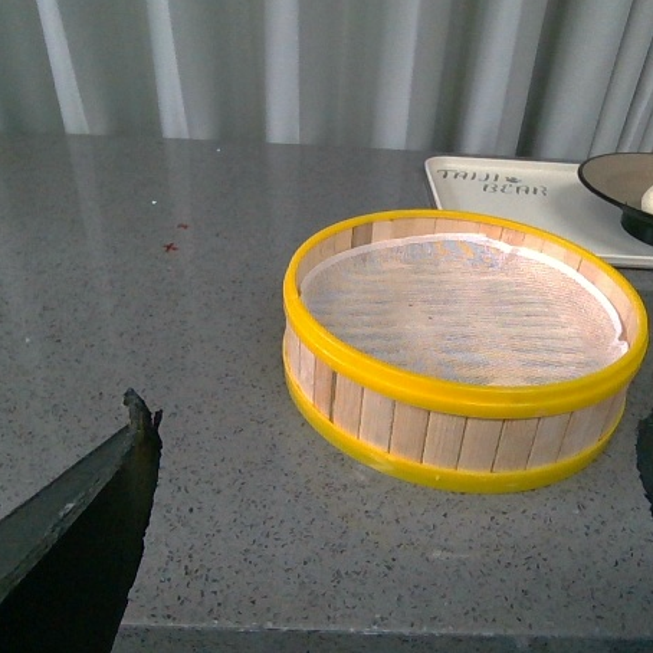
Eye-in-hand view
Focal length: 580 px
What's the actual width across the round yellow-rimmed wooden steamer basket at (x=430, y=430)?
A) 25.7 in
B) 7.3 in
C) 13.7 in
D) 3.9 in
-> B)
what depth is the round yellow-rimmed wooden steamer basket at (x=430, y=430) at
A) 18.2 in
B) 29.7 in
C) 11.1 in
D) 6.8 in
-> C)
